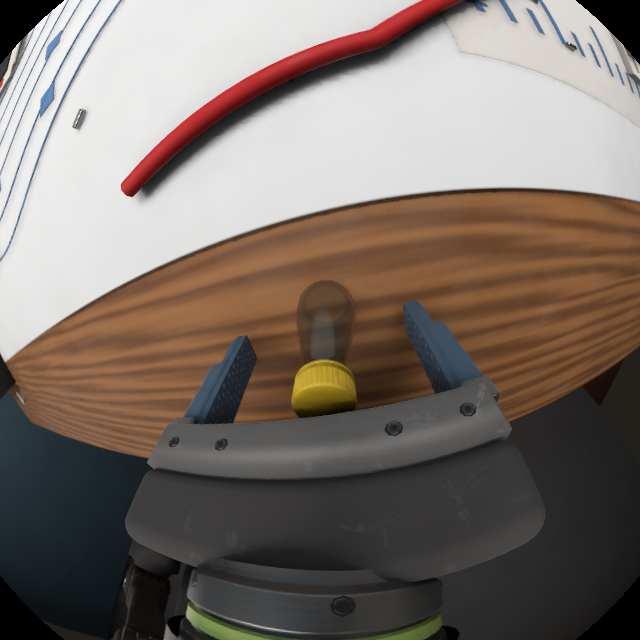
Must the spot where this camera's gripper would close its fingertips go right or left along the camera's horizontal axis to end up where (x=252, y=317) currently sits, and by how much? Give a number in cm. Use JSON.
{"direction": "left", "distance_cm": 5.1}

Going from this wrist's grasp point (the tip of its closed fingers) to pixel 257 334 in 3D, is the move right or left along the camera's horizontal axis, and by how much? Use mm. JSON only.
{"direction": "left", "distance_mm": 49}

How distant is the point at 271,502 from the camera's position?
0.045 m

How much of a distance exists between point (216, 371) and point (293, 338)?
2.65 inches

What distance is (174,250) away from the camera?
0.467 feet

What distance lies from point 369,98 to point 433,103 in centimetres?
3.9

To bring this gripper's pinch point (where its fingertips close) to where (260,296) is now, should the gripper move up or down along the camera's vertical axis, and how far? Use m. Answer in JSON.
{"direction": "up", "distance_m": 0.024}

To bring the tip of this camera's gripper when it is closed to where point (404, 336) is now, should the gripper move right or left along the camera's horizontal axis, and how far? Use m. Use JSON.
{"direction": "right", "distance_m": 0.059}

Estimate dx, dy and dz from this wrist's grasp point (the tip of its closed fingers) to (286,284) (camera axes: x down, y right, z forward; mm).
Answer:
(-31, -25, 5)

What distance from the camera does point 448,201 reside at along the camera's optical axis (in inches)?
5.05

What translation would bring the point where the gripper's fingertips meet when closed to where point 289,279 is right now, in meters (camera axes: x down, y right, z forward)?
(-0.034, -0.023, 0.003)

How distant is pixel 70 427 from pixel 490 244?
795 millimetres

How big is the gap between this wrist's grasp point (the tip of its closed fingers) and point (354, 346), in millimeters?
36

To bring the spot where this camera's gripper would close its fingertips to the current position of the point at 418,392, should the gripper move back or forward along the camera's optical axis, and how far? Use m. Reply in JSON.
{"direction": "forward", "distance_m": 0.048}

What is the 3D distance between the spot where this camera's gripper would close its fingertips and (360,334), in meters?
0.033

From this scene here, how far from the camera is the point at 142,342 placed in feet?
0.615

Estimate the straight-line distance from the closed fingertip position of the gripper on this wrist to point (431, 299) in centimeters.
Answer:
7.8

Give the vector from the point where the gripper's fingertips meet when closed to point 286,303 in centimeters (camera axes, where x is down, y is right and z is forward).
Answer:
(-1.9, -2.6, 1.1)

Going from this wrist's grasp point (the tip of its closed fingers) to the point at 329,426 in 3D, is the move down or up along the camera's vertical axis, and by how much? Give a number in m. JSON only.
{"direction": "down", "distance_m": 0.021}

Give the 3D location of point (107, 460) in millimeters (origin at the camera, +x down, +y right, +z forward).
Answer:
(946, -1431, 1025)
